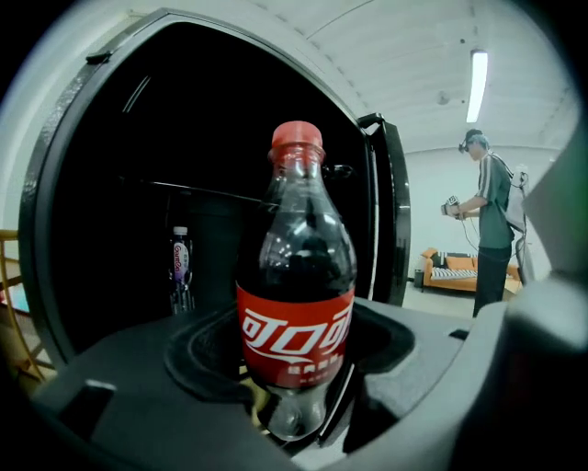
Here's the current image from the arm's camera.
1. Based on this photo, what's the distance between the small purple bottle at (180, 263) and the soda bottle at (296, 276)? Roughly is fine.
~13 inches
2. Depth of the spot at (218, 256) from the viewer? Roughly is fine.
~13 inches
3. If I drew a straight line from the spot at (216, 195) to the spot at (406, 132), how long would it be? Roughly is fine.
~137 inches
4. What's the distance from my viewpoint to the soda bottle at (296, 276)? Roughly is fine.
~2 inches
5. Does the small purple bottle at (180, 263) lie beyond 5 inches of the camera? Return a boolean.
true
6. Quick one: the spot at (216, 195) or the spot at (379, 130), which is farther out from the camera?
the spot at (216, 195)
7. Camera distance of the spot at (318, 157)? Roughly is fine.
~3 inches
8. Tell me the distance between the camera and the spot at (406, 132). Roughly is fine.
~76 inches
